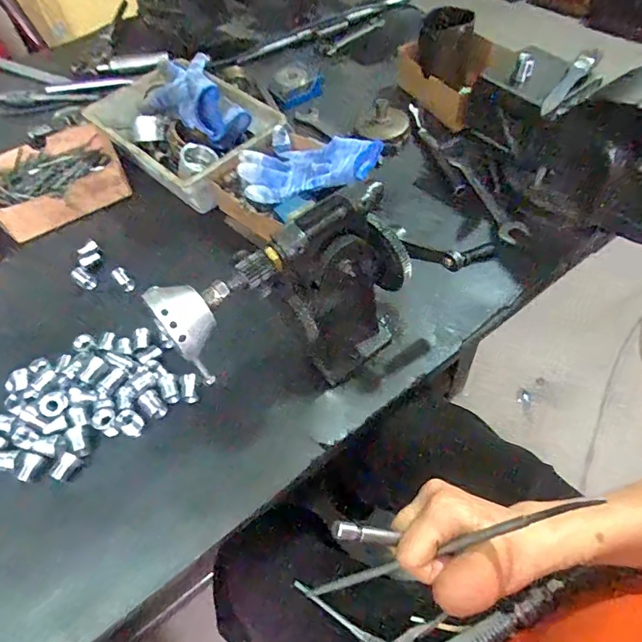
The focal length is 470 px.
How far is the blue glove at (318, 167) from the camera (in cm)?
57.0
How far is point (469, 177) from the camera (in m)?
0.610
